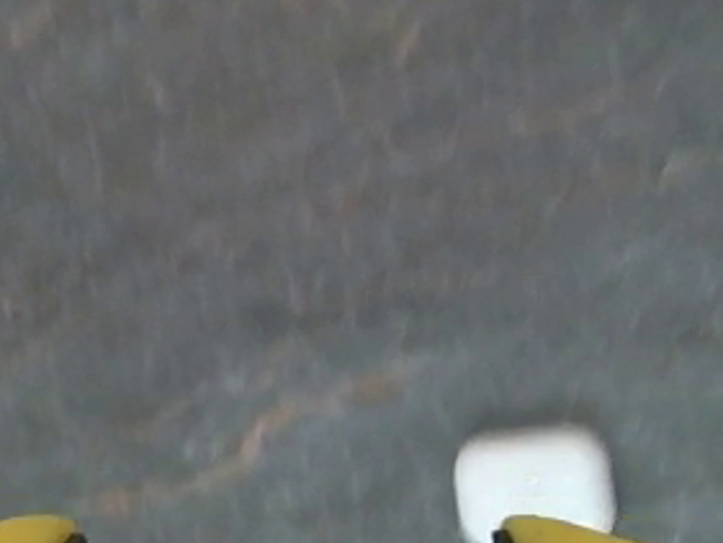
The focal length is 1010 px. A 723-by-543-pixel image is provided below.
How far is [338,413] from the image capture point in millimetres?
452

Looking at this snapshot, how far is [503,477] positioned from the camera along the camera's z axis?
403 millimetres

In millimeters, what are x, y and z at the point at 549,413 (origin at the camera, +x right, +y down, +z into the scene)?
(75, 57, 422)

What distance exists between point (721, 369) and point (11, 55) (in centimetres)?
41.9

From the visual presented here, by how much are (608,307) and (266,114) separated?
192mm

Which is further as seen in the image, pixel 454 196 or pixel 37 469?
pixel 37 469

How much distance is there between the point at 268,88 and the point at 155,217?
0.288 feet

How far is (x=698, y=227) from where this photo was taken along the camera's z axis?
0.42 m

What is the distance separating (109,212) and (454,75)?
0.19 m

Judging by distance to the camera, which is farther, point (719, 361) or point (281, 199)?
point (281, 199)

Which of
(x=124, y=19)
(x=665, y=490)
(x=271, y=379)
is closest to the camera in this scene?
(x=665, y=490)

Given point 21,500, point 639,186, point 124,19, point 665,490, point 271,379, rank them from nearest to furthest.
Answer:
point 665,490 → point 639,186 → point 271,379 → point 21,500 → point 124,19

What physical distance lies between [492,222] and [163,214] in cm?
17.0

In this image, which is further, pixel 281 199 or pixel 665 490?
pixel 281 199

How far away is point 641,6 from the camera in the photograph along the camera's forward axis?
0.45 metres

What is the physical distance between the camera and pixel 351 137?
1.584 feet

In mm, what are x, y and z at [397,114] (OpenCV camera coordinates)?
(17, -75, 477)

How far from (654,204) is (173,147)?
9.44 inches

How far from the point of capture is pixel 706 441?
0.40m

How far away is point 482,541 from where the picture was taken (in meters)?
0.40

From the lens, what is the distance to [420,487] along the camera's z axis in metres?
0.43

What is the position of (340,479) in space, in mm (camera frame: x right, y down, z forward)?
(-10, 89, 444)

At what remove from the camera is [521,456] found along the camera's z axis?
402mm
